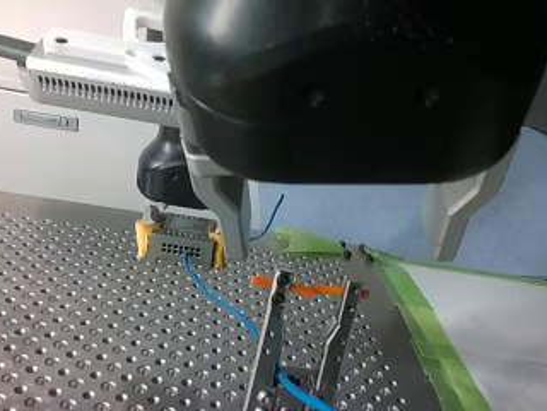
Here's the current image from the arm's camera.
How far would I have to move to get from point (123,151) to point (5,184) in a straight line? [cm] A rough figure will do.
23 cm
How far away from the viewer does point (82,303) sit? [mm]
434 mm
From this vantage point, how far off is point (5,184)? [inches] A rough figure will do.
41 in
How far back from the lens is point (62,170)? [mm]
1048 mm
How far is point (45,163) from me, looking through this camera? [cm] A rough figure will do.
104 cm
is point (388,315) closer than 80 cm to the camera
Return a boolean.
true
